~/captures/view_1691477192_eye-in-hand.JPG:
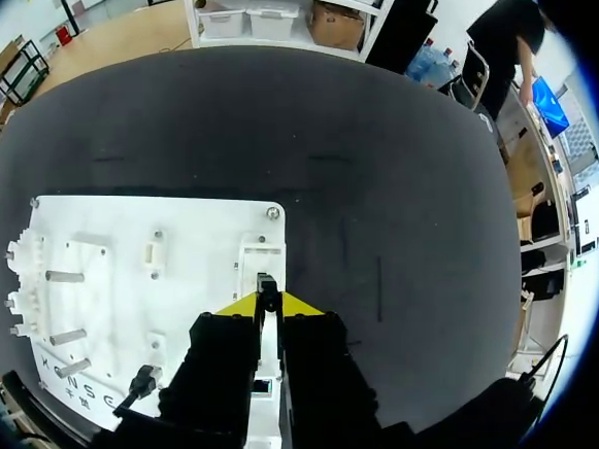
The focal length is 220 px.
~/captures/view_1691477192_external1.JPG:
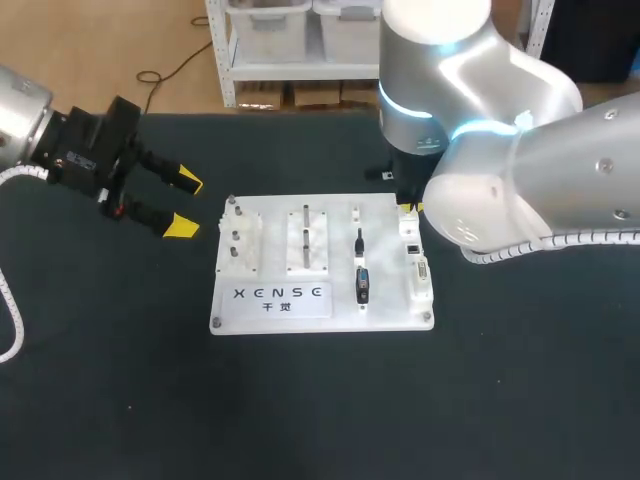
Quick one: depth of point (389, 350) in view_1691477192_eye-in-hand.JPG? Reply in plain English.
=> About 6.1 inches from the camera.
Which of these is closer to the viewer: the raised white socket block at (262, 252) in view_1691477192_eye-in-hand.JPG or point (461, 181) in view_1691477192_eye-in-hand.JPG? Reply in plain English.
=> The raised white socket block at (262, 252) in view_1691477192_eye-in-hand.JPG, I think.
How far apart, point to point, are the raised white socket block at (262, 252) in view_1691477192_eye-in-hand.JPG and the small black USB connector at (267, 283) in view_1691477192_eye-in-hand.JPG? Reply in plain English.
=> Somewhere around 0.7 inches.
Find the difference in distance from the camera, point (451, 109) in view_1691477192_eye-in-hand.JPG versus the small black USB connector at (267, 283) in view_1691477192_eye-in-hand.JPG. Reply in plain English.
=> My estimate is 5.4 inches.
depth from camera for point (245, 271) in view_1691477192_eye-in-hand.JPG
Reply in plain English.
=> 5.0 inches or so.
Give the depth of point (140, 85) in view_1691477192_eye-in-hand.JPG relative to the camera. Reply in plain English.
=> Point (140, 85) in view_1691477192_eye-in-hand.JPG sits about 6.6 inches away.
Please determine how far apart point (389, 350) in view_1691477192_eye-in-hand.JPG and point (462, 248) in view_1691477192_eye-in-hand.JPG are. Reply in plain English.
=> 5.5 inches or so.
